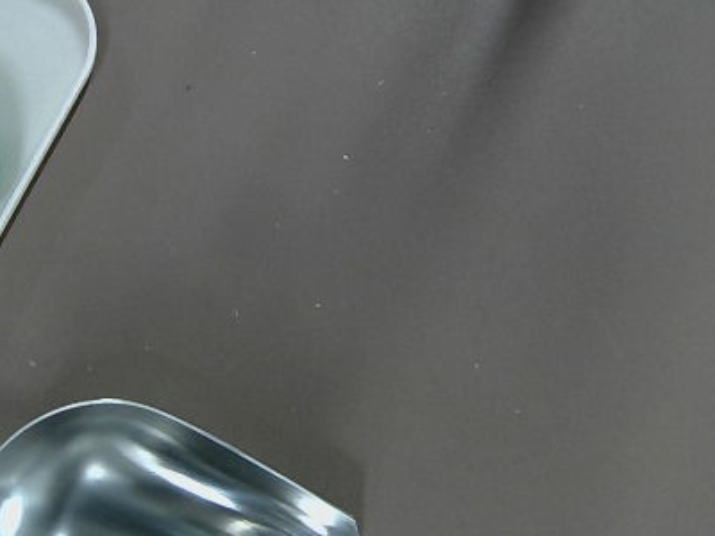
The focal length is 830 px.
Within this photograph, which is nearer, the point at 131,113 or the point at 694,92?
the point at 131,113

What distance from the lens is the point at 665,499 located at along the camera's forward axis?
1.154 feet

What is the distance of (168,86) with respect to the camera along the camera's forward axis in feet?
1.142

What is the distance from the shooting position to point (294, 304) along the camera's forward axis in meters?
0.345

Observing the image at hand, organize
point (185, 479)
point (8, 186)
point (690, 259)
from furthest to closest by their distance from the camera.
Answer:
1. point (690, 259)
2. point (8, 186)
3. point (185, 479)

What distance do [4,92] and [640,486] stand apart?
0.311m

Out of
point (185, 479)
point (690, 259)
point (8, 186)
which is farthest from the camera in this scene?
point (690, 259)

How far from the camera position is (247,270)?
1.130ft

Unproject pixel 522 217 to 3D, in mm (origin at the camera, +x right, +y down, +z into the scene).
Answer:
(70, -22, 357)

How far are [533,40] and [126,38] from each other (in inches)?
7.03

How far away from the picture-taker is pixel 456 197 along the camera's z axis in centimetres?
35.5

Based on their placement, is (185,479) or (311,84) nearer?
(185,479)

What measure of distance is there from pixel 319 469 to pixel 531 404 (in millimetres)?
91

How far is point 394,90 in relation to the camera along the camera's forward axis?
35.7cm

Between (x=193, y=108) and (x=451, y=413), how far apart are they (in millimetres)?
168

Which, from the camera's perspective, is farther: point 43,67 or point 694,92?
point 694,92

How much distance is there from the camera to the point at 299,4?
35.6 centimetres

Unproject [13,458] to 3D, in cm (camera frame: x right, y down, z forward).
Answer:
(-12.1, 6.7, 28.6)

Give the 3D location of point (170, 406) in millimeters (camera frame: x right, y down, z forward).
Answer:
(-76, 57, 338)

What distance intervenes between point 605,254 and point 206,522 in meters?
0.195

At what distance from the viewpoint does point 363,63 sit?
0.357 metres

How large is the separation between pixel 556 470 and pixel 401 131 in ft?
0.503

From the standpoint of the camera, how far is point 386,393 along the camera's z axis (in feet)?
1.133
